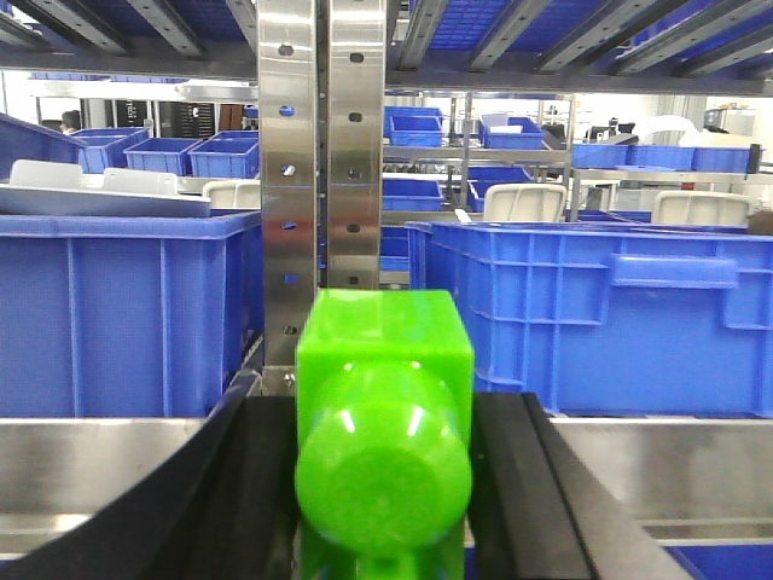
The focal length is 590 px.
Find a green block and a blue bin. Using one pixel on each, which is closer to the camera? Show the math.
Green block: at (383, 363), depth ≈ 9.7 cm
Blue bin: at (604, 314), depth ≈ 48.0 cm
Depths: 9.7 < 48.0
Closer to the camera: green block
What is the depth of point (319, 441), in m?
0.088
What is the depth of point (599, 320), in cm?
48.0
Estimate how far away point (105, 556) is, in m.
0.066
